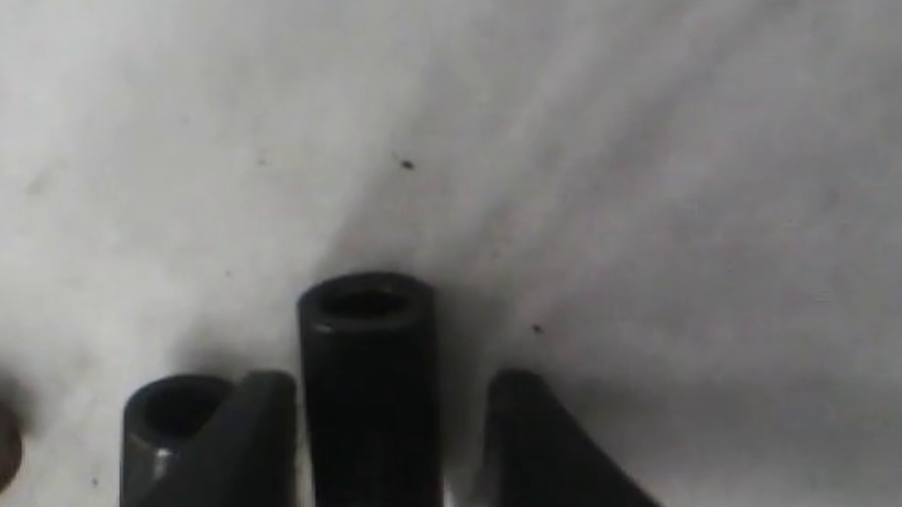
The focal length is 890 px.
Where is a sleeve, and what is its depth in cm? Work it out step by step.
Position in the image: (372, 420)
Endpoints: (306, 421), (440, 415)
Size in pixels = √((440 − 306)² + (421 − 415)²) = 134 px
True size ≈ 1.8 cm
Depth = focal length × true size / size in pixels = 890 × 1.8 / 134 = 12.0 cm
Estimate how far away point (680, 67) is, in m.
0.104
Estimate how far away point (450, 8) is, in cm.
11.0
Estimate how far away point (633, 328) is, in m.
0.115
